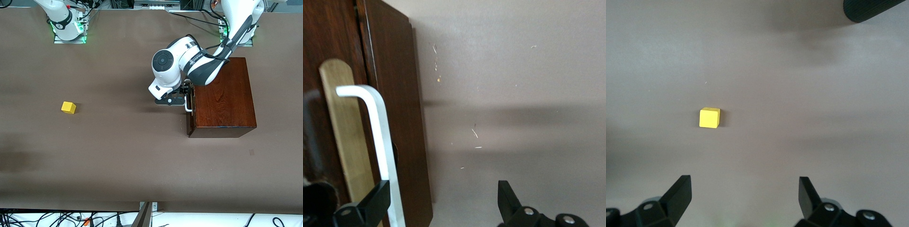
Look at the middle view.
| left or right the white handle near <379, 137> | Left. |
